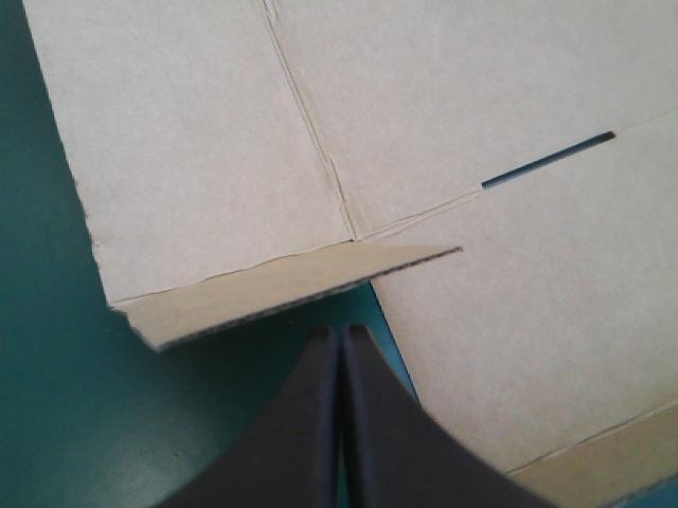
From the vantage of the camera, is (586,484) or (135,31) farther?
(135,31)

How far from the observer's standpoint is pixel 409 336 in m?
0.206

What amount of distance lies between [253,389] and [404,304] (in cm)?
6.8

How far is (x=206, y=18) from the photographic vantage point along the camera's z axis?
257 millimetres

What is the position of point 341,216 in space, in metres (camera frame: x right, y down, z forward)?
(0.003, -0.005, 0.223)

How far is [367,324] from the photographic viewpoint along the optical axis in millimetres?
208

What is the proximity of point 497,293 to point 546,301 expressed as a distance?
1.9cm

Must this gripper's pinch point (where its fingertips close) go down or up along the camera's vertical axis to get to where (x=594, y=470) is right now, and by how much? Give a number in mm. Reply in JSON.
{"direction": "down", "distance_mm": 55}

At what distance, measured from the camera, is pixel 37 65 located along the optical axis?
254 millimetres

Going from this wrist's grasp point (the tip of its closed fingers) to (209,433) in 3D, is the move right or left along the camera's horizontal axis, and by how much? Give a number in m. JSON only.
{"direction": "left", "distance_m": 0.049}

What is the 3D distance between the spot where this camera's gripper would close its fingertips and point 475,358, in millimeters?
99

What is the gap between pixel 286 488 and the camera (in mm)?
62

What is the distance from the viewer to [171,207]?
0.751ft

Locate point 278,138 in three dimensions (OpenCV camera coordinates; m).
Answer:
(-0.025, -0.041, 0.236)

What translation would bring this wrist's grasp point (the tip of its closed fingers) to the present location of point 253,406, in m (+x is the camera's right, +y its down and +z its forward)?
(-0.033, 0.037, 0.082)

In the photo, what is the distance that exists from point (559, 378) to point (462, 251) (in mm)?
59

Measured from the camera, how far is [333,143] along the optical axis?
233 mm

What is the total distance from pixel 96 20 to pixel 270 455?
10.06 inches

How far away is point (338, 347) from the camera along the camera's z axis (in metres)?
0.104

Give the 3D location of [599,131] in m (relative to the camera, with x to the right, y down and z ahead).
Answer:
(0.113, -0.041, 0.225)

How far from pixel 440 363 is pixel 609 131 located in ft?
0.409

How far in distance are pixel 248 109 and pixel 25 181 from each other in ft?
0.341

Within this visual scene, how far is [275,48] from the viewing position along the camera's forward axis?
0.820 ft
